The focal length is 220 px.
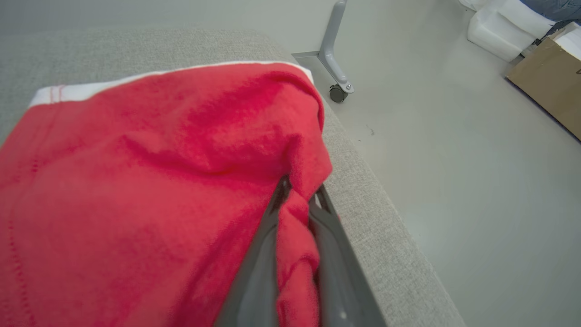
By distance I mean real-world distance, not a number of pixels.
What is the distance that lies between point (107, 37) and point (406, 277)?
35.8cm

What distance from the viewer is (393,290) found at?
0.521ft

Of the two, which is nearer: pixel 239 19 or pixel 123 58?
pixel 123 58

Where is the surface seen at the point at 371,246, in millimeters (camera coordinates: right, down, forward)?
(63, 64, 171)

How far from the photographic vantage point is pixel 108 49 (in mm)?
212

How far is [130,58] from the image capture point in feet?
0.69

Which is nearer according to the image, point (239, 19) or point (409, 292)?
point (409, 292)

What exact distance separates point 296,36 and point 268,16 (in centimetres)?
12.7

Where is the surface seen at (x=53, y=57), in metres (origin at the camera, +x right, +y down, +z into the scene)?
(-0.214, -0.096, 0.191)

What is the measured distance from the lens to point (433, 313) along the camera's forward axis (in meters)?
0.16

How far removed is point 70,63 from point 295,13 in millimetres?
626

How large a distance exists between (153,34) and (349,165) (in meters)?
0.26

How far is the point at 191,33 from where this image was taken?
266 millimetres

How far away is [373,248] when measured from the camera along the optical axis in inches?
6.72

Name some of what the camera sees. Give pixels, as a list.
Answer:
- caster leg [332,65]
- cardboard box [549,77]
- garment [158,181]

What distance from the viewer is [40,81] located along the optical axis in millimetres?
171

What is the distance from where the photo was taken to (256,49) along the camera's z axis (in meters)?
0.28

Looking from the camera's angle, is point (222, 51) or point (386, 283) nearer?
point (386, 283)
